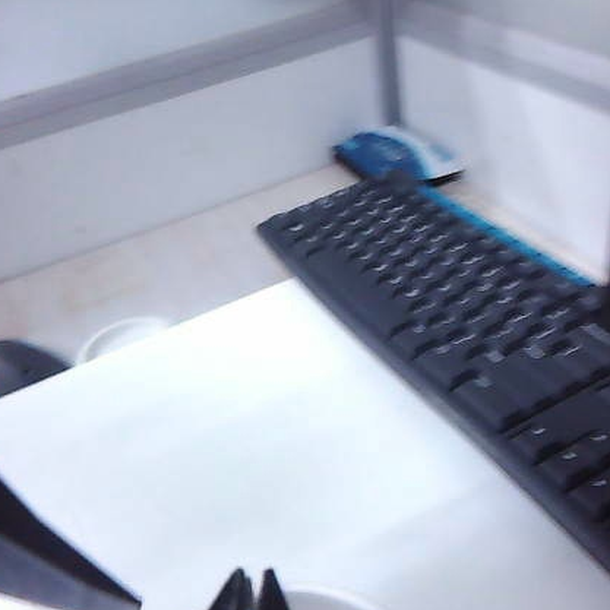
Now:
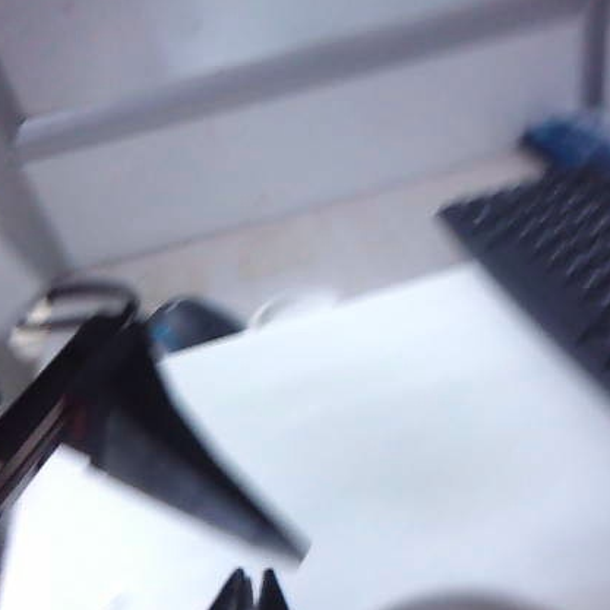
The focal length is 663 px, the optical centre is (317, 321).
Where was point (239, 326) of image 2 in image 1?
[64, 365]
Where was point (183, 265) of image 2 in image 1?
[0, 306]
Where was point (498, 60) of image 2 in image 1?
[301, 77]
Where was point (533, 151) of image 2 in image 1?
[346, 161]
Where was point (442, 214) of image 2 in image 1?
[264, 225]
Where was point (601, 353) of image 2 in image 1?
[412, 341]
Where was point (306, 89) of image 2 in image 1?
[113, 114]
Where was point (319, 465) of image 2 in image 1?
[154, 494]
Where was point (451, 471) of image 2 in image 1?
[285, 476]
